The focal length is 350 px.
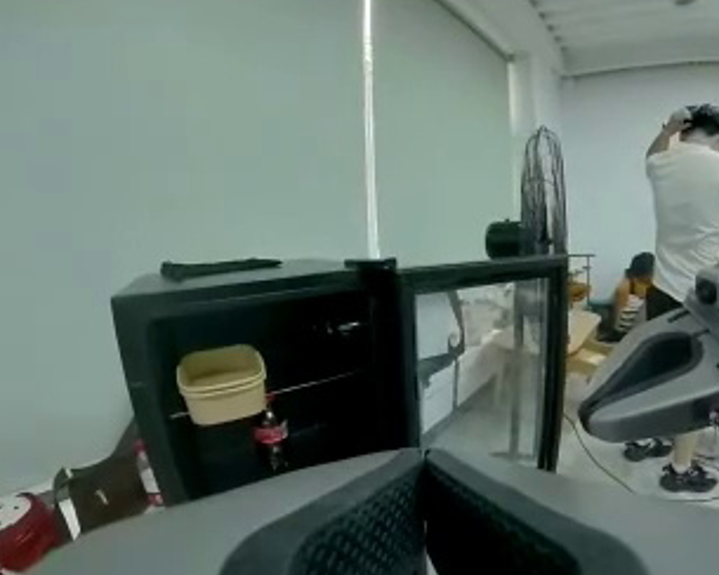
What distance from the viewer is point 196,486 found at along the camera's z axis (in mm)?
526

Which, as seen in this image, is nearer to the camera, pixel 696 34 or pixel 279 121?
pixel 279 121

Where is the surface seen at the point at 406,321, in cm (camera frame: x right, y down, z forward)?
(7.1, 5.2, 53.5)

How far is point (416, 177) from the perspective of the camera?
6.240 ft

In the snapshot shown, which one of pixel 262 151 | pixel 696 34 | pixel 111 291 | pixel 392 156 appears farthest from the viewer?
pixel 696 34

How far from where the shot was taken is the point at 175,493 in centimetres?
44.9

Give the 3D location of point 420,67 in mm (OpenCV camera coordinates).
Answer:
(330, -1308, 1865)

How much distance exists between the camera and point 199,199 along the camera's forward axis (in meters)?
1.147

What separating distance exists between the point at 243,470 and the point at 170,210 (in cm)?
82.8

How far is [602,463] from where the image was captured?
137.4cm

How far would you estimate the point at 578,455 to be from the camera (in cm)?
145.9

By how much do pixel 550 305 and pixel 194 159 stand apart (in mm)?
1145

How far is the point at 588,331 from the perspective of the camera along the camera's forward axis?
1987mm

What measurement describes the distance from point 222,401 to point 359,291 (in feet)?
0.837

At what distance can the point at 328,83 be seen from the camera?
1.448 m

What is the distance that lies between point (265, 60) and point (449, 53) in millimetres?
1430

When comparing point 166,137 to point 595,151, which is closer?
point 166,137

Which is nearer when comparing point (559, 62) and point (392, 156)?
point (392, 156)

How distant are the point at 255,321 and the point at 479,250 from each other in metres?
2.138

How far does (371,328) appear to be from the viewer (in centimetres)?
57.4

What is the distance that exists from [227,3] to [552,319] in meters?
1.501

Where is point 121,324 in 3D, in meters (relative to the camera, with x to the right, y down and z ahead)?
(-0.294, 0.046, 0.409)

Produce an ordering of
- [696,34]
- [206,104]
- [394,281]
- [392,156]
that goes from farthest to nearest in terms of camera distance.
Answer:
[696,34], [392,156], [206,104], [394,281]
